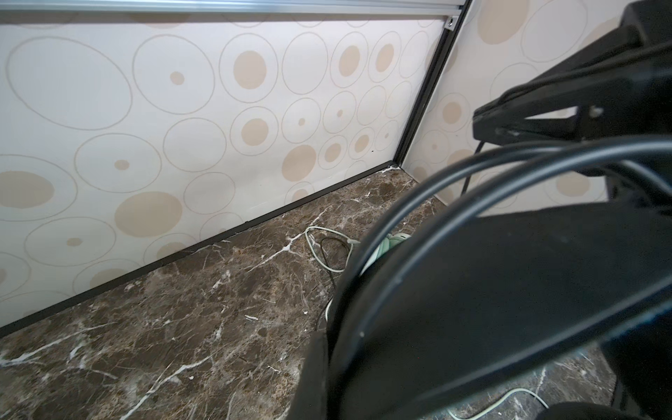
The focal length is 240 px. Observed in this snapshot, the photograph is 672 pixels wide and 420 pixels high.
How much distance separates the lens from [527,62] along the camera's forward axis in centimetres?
53.5

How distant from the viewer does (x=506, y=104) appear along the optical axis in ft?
0.516

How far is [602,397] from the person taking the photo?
451mm

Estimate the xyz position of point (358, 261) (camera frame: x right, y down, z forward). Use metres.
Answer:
(0.009, 0.017, 0.086)

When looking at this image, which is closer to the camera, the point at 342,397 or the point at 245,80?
the point at 342,397

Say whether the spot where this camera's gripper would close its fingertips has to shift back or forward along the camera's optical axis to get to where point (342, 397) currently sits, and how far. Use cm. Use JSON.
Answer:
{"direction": "back", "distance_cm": 3.1}

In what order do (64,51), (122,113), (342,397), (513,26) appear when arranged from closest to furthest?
(342,397) < (64,51) < (122,113) < (513,26)

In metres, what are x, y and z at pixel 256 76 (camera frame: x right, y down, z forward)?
(-0.134, -0.219, 0.412)

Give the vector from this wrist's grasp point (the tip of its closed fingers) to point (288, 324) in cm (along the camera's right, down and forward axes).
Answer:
(-8.6, 15.6, 35.9)

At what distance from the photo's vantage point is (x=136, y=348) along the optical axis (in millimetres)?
394

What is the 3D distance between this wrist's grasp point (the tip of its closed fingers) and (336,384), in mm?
27

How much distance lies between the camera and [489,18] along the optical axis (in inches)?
22.13

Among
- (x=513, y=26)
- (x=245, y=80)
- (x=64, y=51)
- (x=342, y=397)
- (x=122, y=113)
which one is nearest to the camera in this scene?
(x=342, y=397)

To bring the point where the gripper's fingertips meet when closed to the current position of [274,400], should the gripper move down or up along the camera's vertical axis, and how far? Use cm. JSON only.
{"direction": "down", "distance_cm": 23.7}

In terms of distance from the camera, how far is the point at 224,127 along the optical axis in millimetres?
435

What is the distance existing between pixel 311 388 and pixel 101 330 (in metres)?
0.535

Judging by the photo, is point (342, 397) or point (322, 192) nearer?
point (342, 397)

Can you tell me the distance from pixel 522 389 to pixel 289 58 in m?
0.715

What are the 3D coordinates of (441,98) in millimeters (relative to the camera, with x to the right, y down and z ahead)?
(330, -315, 710)

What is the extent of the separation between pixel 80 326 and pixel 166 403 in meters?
0.204

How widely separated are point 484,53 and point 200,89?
26.06 inches

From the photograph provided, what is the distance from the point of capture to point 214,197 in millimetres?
519

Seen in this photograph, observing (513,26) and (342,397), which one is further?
(513,26)

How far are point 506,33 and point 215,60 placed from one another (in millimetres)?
637

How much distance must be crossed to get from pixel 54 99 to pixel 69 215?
17.5 cm

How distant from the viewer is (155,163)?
0.400m

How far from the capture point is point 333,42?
0.459 metres
